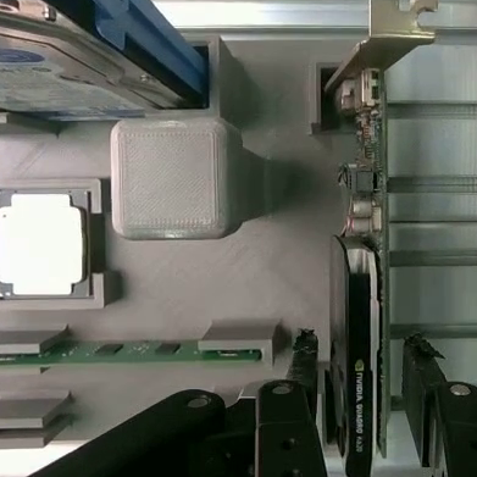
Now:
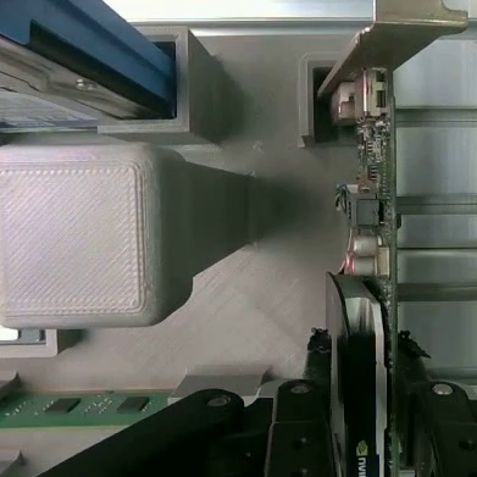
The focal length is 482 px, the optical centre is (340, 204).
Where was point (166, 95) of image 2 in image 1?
[200, 89]
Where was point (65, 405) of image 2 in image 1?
[111, 348]
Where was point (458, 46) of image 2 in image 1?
[441, 50]
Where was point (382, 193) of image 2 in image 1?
[376, 166]
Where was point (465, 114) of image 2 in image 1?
[447, 107]
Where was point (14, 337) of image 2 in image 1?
[68, 292]
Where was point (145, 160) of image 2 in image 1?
[220, 128]
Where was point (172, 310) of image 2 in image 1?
[233, 229]
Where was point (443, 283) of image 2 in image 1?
[428, 251]
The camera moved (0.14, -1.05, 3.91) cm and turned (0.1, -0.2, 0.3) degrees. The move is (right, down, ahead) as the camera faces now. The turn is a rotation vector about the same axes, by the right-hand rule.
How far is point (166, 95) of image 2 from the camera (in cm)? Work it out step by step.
Same point in image 1: (200, 89)
Lens distortion: small
Without the rotation = (200, 89) rotated by (-0.1, 0.2, -0.3) degrees = (201, 91)
Disparity in x = 201 - 166 = 35 px
Pixels from centre = 201 - 340 = -139 px
Depth = (focal length * move right - pixels from centre * move ahead) / disparity = (482 * 0.14 - (-139) * 3.91) / 35 = (67.48 - (-543.49)) / 35 = 610.97 / 35 = 17.5 cm
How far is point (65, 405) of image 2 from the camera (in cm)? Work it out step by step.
Same point in image 1: (111, 348)
Lens distortion: small
Without the rotation = (111, 348) rotated by (-0.1, 0.2, -0.3) degrees = (114, 350)
Disparity in y = 350 - 405 = -55 px
Pixels from centre = 350 - 204 = 146 px
Depth = (focal length * move down - pixels from centre * move ahead) / disparity = (482 * (-1.05) - 146 * 3.91) / (-55) = (-506.1 - 570.86) / (-55) = -1076.96 / (-55) = 19.6 cm
